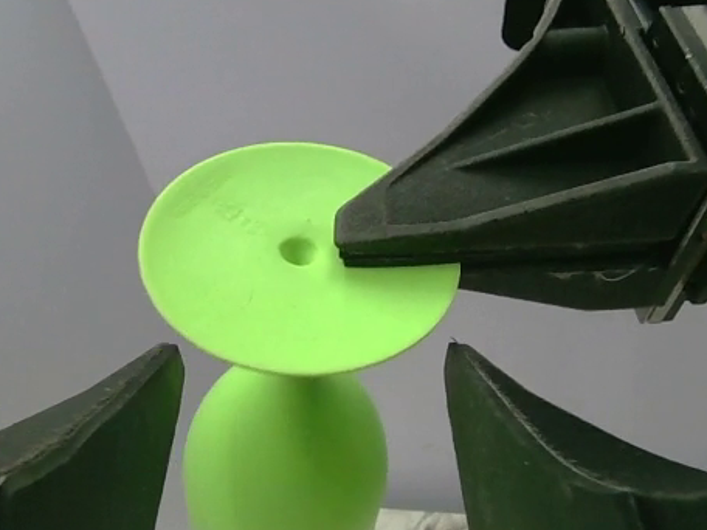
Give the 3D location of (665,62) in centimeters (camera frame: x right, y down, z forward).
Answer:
(7.4, -4.8, 14.5)

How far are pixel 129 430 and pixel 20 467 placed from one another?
35 millimetres

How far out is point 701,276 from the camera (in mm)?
156

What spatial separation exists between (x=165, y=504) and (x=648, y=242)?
73.0 centimetres

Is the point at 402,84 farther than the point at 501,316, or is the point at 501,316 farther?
the point at 501,316

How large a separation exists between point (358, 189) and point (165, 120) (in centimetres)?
64.5

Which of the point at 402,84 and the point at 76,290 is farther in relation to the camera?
the point at 76,290

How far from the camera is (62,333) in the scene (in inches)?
25.81

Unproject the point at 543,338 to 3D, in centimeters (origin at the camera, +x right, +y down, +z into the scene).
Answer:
(20.8, 8.1, 66.9)

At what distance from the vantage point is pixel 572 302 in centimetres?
15.8

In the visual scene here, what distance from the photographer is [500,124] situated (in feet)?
0.520

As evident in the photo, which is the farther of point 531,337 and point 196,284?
point 531,337

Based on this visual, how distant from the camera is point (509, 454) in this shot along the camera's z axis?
0.317 ft

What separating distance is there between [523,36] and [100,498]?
0.233 m

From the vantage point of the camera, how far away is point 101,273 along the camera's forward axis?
71.0 cm

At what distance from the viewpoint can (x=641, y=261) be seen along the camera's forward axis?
14.7cm

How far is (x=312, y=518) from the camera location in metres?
0.186

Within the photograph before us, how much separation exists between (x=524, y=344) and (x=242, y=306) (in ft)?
1.969

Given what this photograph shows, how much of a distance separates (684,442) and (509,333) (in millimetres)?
216

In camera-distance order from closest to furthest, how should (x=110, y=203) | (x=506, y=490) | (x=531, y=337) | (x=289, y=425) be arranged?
(x=506, y=490), (x=289, y=425), (x=531, y=337), (x=110, y=203)

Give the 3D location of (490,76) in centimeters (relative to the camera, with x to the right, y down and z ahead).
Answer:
(12.5, -17.2, 56.1)

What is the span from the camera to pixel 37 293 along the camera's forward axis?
637 millimetres

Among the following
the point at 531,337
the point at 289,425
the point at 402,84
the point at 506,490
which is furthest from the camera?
the point at 531,337
